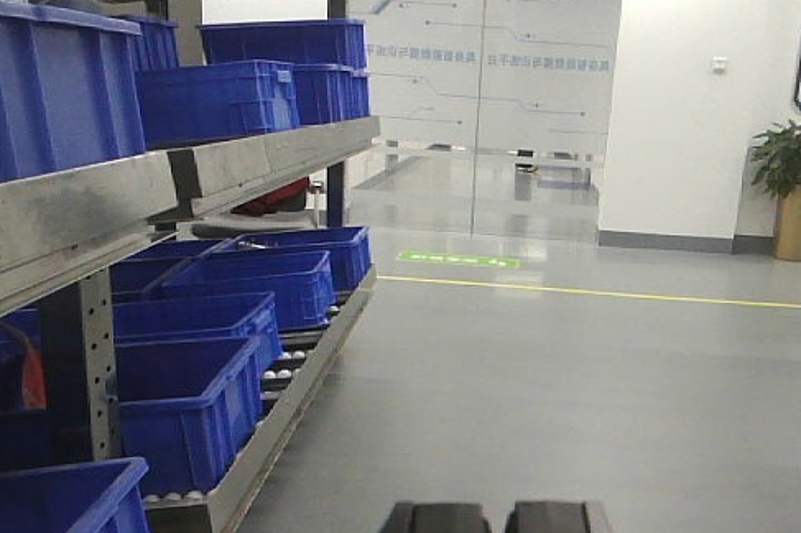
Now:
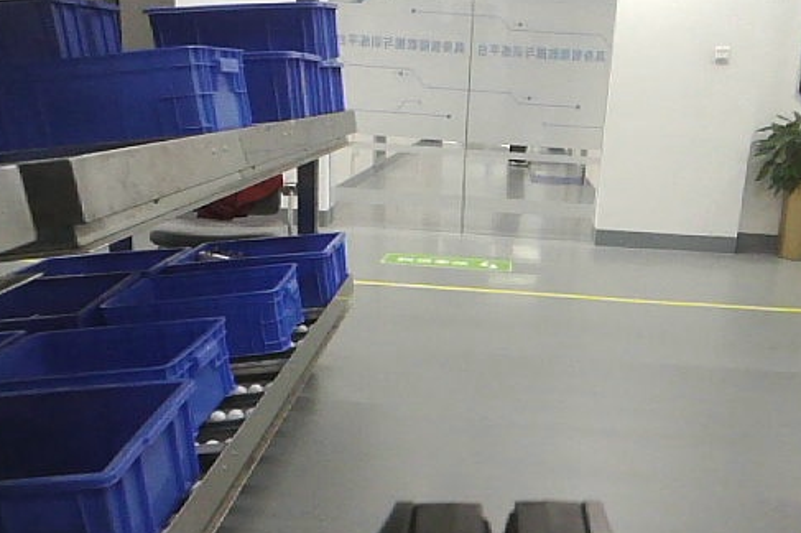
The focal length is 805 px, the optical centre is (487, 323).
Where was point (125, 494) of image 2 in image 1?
[215, 416]
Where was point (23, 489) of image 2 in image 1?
[138, 409]
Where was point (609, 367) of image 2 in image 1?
[608, 353]
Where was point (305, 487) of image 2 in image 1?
[336, 447]
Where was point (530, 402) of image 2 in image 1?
[536, 381]
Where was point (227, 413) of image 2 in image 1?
[277, 373]
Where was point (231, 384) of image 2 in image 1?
[278, 349]
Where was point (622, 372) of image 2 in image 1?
[620, 357]
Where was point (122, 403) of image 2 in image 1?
[199, 355]
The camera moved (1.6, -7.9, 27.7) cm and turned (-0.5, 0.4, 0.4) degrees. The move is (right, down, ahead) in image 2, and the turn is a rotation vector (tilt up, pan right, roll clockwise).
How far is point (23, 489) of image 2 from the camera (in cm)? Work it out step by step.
Match in image 1: (138, 409)
Lens distortion: small
Corrected for the turn = (138, 409) rotated by (0.5, -0.4, -0.4) degrees = (132, 405)
Disparity in x = 132 - 23 = 109 px
Pixels from centre = 132 - 487 = -355 px
Depth = (focal length * move right - pixels from centre * move ahead) / disparity = (805 * 1.6 - (-355) * 27.7) / 109 = (1288 - (-9833.5)) / 109 = 11121.5 / 109 = 102.0 cm
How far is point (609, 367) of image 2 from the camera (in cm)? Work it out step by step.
Match in image 1: (608, 353)
Lens distortion: small
Corrected for the turn = (608, 353) rotated by (0.5, -0.4, -0.4) degrees = (602, 345)
Disparity in y = 345 - 367 = -22 px
Pixels from centre = 345 - 323 = 22 px
Depth = (focal length * move down - pixels from centre * move ahead) / disparity = (805 * (-7.9) - 22 * 27.7) / (-22) = (-6359.5 - 609.4) / (-22) = -6968.9 / (-22) = 316.8 cm
